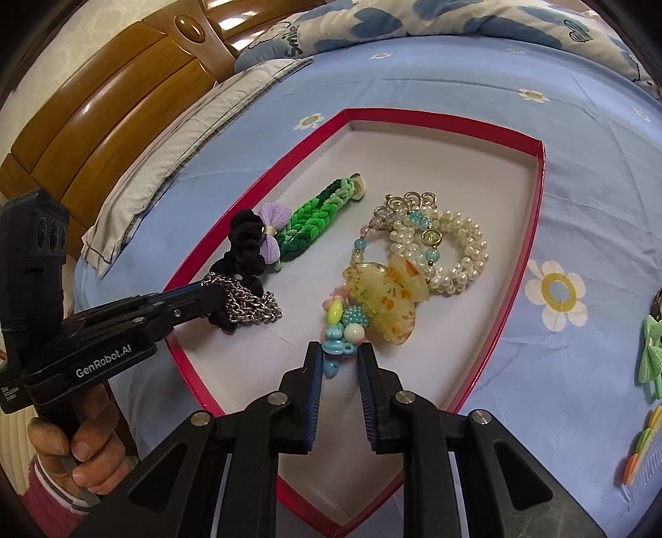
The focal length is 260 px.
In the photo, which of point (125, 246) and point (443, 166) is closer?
point (443, 166)

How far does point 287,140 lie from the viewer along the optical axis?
0.286 metres

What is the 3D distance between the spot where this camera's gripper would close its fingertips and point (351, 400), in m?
0.025

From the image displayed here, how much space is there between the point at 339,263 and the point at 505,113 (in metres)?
0.256

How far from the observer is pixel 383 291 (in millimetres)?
112

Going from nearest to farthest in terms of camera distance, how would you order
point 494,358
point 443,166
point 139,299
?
1. point 494,358
2. point 139,299
3. point 443,166

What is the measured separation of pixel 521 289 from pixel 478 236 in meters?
0.040

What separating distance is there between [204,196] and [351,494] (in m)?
0.353

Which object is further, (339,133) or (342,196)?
(339,133)

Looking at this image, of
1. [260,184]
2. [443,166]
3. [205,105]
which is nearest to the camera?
[443,166]

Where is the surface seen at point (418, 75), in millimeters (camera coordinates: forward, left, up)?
(280, -126, 323)

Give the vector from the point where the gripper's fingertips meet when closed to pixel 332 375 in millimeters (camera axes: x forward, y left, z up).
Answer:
(1, 3, -12)

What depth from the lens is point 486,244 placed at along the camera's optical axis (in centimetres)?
12.6

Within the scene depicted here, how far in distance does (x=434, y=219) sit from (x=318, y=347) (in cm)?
10.3

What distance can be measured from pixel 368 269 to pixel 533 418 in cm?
11.4

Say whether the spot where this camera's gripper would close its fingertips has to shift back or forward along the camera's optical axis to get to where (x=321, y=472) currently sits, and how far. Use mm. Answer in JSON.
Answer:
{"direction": "back", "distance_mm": 23}

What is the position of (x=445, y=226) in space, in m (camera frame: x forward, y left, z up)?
(0.143, -0.066, 0.035)

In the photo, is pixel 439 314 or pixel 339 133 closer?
pixel 439 314

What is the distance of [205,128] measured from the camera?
0.423 metres

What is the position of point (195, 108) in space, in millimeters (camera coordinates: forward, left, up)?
(503, 392, 492)

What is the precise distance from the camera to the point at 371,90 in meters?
0.291

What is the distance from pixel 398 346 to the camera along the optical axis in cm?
12.7

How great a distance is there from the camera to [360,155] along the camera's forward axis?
0.222m

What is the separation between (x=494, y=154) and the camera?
0.167 meters

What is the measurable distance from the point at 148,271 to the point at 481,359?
34.7 centimetres

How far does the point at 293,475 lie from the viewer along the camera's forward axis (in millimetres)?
109

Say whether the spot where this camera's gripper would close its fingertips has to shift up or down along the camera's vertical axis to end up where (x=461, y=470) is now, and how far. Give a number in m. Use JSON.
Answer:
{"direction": "down", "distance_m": 0.022}
